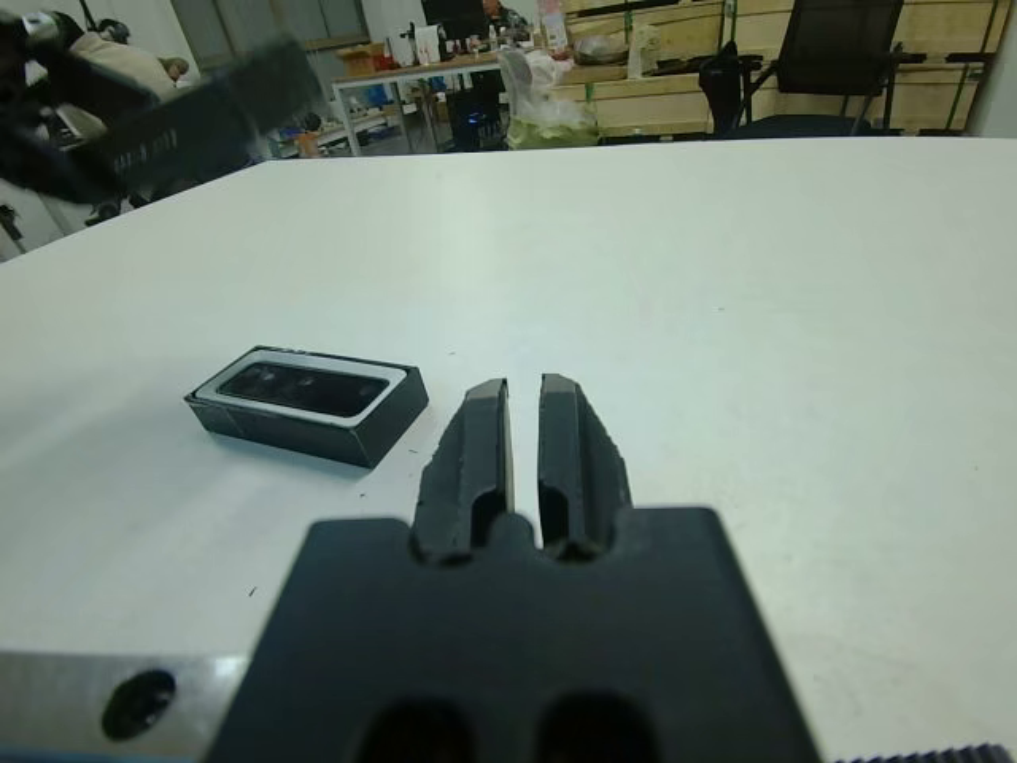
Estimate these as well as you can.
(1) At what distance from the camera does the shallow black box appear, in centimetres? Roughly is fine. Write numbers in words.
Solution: Twenty centimetres.
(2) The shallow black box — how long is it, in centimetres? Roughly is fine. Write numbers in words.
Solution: Eleven centimetres.
